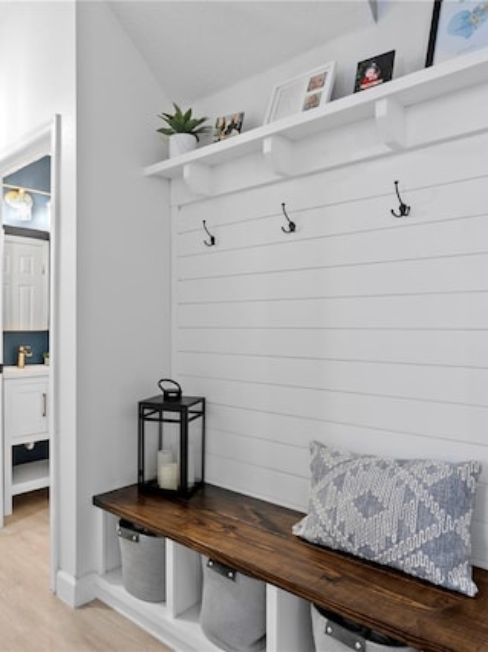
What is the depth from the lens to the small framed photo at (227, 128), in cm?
227.7
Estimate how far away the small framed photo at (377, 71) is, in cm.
179.9
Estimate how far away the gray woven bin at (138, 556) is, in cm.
202.9
